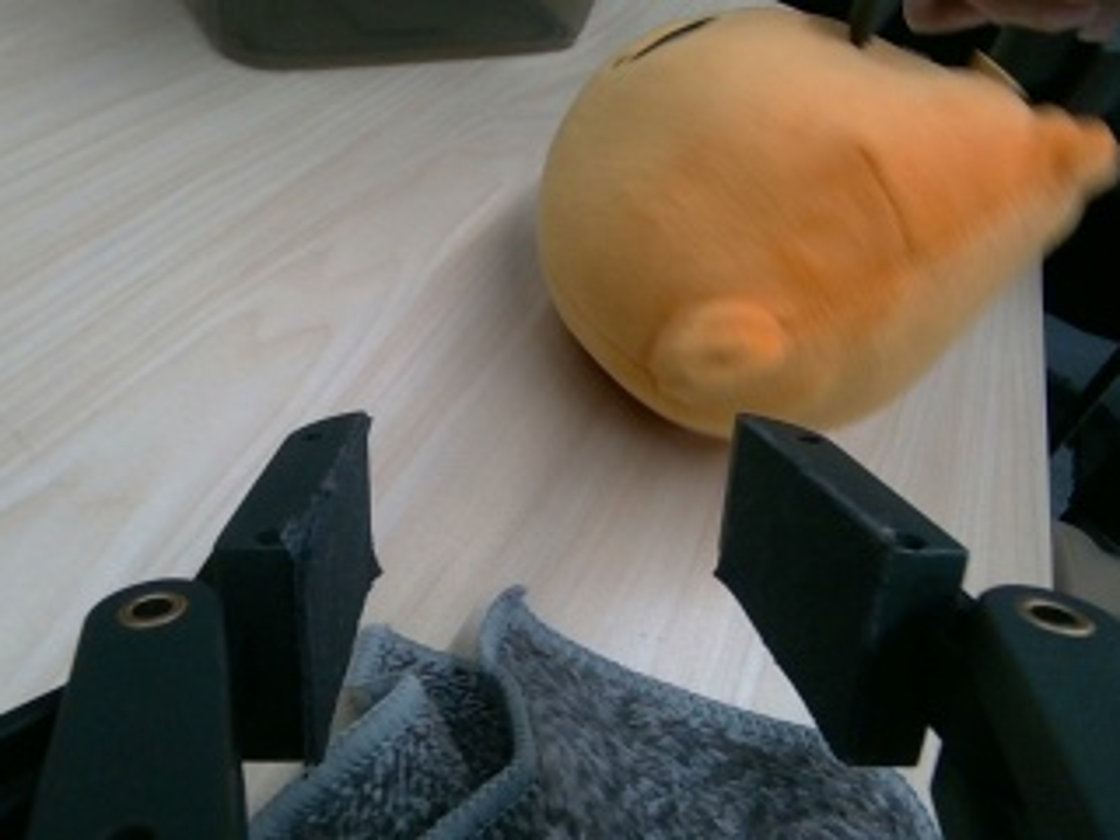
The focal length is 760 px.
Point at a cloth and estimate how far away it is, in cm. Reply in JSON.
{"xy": [600, 764], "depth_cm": 15.6}
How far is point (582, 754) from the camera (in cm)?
15.5
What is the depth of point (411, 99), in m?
0.34
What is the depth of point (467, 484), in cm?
21.4
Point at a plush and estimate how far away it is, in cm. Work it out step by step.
Location: (792, 211)
Opposite edges: (610, 376), (925, 61)
Span in the image = sqrt((925 - 610)^2 + (376 - 61)^2) = 445 px
Real span: about 11.2 cm
Distance from the camera = focal length * real span / span in the image = 760 * 11.2 / 445 = 19.1 cm
